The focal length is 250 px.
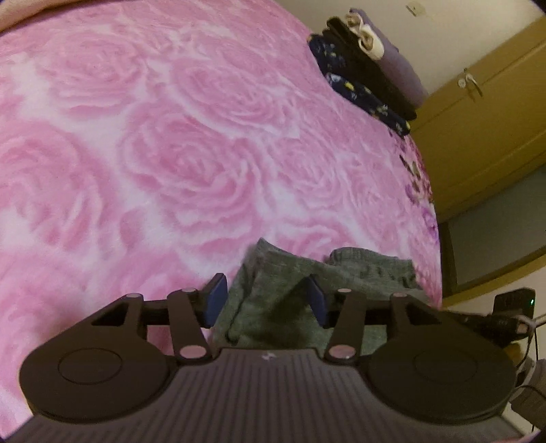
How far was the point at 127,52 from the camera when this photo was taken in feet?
0.657

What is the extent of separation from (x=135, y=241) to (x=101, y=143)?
0.262 ft

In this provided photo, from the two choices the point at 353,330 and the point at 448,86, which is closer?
the point at 353,330

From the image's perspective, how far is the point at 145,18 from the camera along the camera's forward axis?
243 mm

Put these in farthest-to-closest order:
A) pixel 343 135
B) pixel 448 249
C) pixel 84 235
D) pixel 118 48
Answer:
pixel 448 249 → pixel 343 135 → pixel 118 48 → pixel 84 235

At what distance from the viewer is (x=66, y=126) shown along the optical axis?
137mm

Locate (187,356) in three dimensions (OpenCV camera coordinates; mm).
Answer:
(-21, 37, 56)

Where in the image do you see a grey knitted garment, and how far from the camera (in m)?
(290, 292), 0.159 m

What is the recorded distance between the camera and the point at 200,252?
0.167 meters

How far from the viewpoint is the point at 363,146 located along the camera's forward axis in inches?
16.52

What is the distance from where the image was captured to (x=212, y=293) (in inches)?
4.25

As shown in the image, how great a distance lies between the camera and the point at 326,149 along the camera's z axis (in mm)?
327

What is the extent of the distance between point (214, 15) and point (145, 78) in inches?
11.40

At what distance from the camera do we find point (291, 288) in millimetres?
161

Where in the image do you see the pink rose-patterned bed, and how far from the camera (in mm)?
(170,153), 185 mm

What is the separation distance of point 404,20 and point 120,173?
5.659 ft

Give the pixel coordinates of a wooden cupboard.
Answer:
[484, 129]

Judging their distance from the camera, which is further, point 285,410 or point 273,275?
point 273,275

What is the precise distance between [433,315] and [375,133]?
1.718 feet

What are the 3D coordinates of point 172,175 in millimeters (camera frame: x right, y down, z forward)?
(-71, -28, 179)
